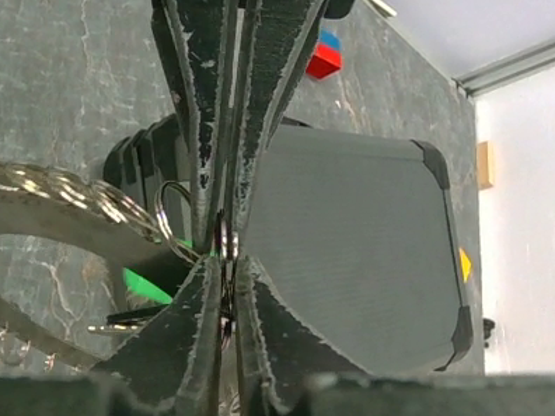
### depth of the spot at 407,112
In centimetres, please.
81 cm

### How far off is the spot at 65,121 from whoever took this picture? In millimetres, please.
433 mm

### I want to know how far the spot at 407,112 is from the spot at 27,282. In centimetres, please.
57 cm

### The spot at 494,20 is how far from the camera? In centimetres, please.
91 cm

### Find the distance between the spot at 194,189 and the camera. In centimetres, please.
15 cm

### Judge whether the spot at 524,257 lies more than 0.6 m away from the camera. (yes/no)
yes

